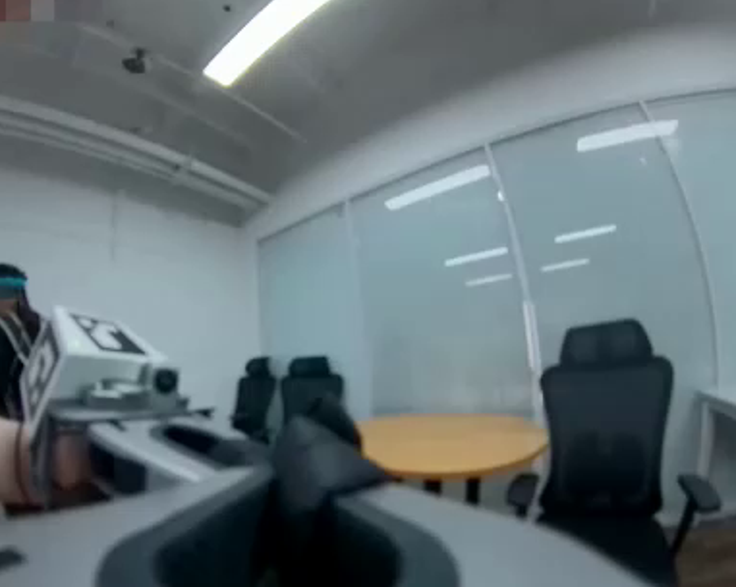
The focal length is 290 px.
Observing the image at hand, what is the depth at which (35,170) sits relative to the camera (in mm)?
1250

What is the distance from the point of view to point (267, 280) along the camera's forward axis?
264.0 cm

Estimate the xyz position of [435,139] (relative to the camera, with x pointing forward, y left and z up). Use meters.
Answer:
(2.026, -0.508, 1.069)

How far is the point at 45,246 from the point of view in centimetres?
125.8

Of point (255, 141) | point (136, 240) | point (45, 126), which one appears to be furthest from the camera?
point (255, 141)

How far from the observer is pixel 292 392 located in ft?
6.79

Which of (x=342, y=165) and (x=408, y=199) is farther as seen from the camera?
(x=342, y=165)

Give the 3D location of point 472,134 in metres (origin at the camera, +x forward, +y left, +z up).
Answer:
(1.907, -0.731, 1.053)

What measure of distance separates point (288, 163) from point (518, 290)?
7.389 ft

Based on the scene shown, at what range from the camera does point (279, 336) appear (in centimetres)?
247.7

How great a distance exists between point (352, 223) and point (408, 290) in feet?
2.31

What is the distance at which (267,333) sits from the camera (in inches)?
100.39

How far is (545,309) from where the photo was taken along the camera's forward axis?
1607 mm

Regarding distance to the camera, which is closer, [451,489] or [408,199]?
[451,489]

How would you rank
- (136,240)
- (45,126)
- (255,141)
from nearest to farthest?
(45,126)
(136,240)
(255,141)

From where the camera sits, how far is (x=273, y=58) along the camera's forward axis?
2.08m

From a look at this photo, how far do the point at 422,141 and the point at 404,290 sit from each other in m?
1.07

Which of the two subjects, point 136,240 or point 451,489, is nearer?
point 451,489

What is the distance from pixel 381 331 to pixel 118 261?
6.836 ft

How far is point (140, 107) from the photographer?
6.403 feet

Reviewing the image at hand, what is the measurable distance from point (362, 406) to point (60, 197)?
2.84 metres

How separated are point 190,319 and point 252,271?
32.68 inches

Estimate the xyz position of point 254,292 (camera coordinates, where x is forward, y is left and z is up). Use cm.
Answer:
(270.5, 110.2, 2.5)
